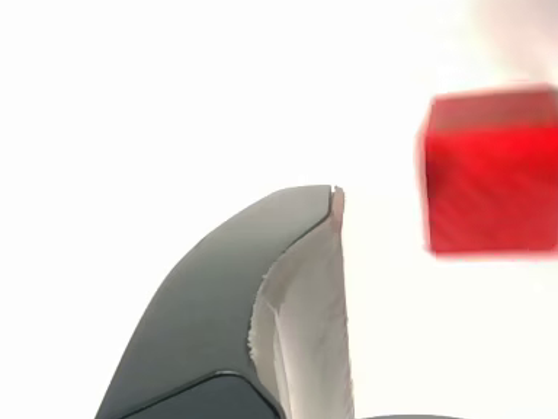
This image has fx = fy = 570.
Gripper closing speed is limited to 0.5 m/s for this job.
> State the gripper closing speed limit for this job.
The gripper closing speed limit is 0.5 m/s.
> When you look at this photo, can you tell me which of the two, point (545, 170) or point (349, 41), is positioned farther away from the camera that took it?
Point (349, 41).
> Let me know the depth of the red cube at pixel (497, 172). [centimeters] A rough figure will do. Don't use digits.
Sixteen centimetres.
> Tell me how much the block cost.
Can't tell from the photo.
> Looking at this photo, what's the depth of point (64, 130), in centimeters? A rough figure will do. Don't use digits.
Twenty-four centimetres.
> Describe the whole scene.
A dark grey gripper finger with a pale, worn-looking inner pad reaches up from the bottom of the view. A blurry red block sits at the right edge, against a very bright, almost featureless white background.
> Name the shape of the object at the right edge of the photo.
Roughly a cube.
> Quick one: depth of point (44, 293), in centimeters? A rough figure will do. Don't use digits.
Twenty-nine centimetres.
